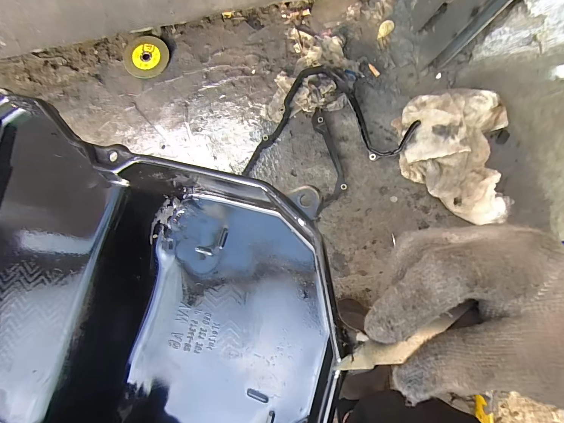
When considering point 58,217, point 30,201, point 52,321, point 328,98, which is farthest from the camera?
point 328,98

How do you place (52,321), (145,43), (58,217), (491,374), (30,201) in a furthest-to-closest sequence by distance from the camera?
(145,43) → (58,217) → (30,201) → (52,321) → (491,374)

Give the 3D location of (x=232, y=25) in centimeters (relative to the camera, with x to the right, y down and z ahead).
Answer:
(-11.0, -41.3, 63.3)

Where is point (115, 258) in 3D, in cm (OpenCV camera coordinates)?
(-12.3, 3.4, 21.0)

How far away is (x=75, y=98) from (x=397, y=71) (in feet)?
2.277

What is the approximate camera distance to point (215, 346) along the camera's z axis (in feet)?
0.696

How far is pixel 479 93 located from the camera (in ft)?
1.707

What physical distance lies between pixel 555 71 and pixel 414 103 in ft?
1.026

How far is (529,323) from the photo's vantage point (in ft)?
0.431

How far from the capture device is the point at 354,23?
0.618m

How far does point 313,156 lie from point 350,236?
0.170 metres

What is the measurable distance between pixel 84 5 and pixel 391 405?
0.739 metres

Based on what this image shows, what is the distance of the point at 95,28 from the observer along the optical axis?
511 mm

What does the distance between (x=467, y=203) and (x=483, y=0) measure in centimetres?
31.1

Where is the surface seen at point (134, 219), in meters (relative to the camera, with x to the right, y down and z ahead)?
(-0.112, 0.006, 0.216)

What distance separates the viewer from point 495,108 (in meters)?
0.521

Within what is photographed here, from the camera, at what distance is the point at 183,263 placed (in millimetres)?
228

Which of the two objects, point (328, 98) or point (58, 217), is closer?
point (58, 217)

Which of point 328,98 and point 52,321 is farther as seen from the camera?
point 328,98

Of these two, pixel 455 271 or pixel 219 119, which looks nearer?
pixel 455 271

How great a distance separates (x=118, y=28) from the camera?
52.7 cm

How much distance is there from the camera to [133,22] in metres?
0.522

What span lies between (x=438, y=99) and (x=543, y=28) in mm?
215
